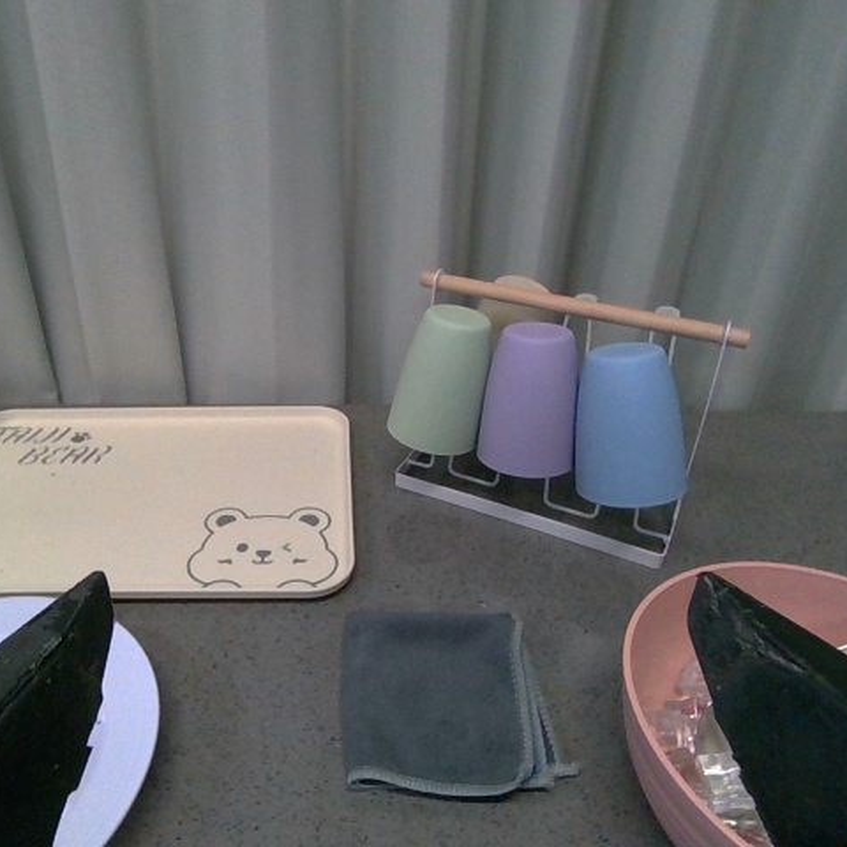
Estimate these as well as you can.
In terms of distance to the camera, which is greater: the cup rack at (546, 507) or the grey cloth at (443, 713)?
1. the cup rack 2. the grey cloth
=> 1.
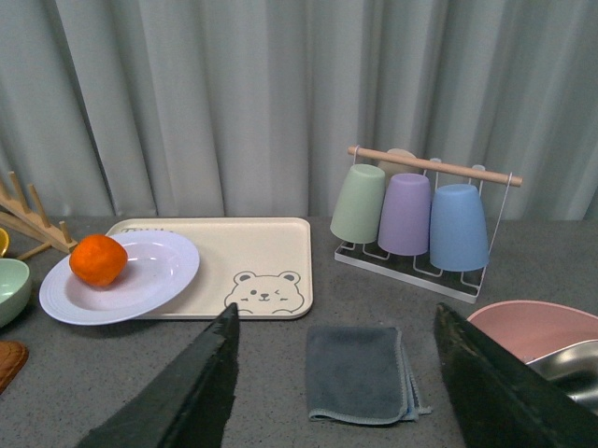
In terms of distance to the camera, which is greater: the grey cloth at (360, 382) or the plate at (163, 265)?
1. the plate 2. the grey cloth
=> 1.
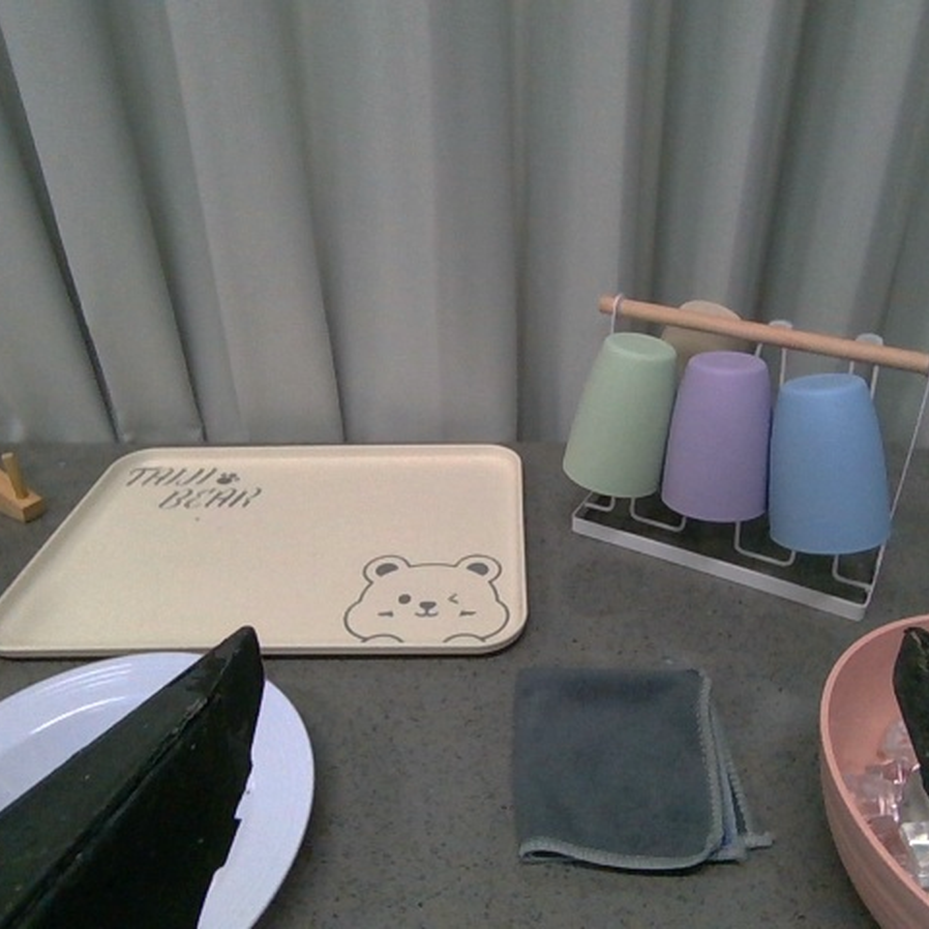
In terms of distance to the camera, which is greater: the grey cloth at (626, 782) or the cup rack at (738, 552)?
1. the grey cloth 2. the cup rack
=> 2.
